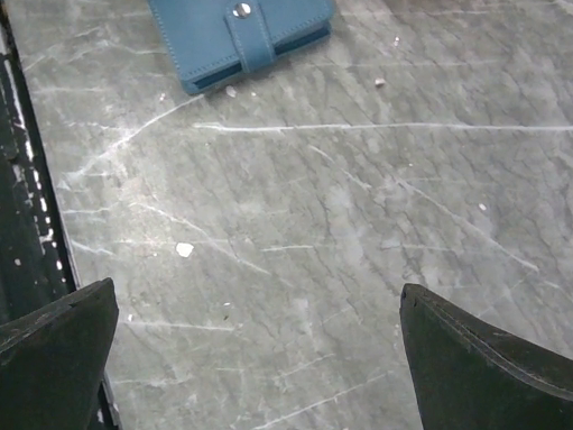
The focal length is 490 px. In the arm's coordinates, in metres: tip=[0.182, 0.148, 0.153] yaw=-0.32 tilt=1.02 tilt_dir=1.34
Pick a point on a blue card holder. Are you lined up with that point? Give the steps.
Blue card holder: pixel (236, 18)
Where the gripper would land if lowered vertically: (300, 301)
Gap right in the image ≈ -0.037 m
Gap up in the image ≈ 0.172 m
Image right, in the arm's axes = (cos(yaw), sin(yaw)) = (cos(-0.32), sin(-0.32)) = (0.949, -0.315)
Image up, in the arm's axes = (-sin(yaw), cos(yaw)) = (0.315, 0.949)
Move = gap right × image right + gap up × image up = -0.037 × (0.949, -0.315) + 0.172 × (0.315, 0.949) = (0.019, 0.175) m
Target = tip + move = (0.182, 0.148) + (0.019, 0.175) = (0.201, 0.323) m
Distance to move = √(0.019² + 0.175²) = 0.176 m
Lined up (within 0.02 m)? 0.176 ≥ 0.02, so no
